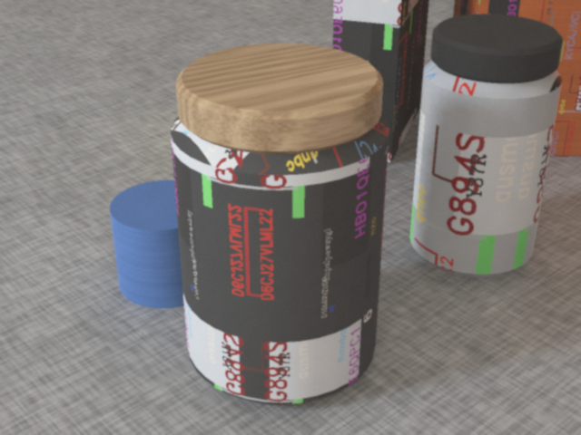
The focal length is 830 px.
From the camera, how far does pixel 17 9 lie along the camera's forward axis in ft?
2.637

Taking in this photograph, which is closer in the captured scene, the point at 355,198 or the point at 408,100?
the point at 355,198

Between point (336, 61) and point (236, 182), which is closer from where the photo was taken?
point (236, 182)

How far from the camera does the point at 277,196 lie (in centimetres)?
26.8

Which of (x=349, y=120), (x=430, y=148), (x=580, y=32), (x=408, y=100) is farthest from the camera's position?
(x=408, y=100)

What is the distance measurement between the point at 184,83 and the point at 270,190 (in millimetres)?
49

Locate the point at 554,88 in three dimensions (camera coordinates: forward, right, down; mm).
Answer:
(355, 113, -55)

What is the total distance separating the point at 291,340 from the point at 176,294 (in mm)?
92

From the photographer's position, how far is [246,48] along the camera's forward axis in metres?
0.313

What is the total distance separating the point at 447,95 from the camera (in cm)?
35.6

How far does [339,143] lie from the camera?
269mm

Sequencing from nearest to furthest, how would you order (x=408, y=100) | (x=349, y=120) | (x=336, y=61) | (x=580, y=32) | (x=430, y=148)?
(x=349, y=120), (x=336, y=61), (x=430, y=148), (x=580, y=32), (x=408, y=100)

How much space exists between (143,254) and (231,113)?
0.398 ft

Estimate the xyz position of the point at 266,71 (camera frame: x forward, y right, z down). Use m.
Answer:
(0.291, -0.008, -0.052)

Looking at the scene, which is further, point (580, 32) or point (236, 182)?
point (580, 32)

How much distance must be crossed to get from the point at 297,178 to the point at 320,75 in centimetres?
4.3

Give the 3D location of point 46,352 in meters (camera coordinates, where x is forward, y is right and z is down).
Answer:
(0.349, -0.103, 0.057)

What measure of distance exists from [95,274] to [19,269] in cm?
3.8

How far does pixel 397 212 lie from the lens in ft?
1.487

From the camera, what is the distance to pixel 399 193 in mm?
473

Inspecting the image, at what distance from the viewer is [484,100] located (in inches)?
13.68

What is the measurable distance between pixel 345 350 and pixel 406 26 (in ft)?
0.786

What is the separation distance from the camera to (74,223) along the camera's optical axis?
1.454 feet
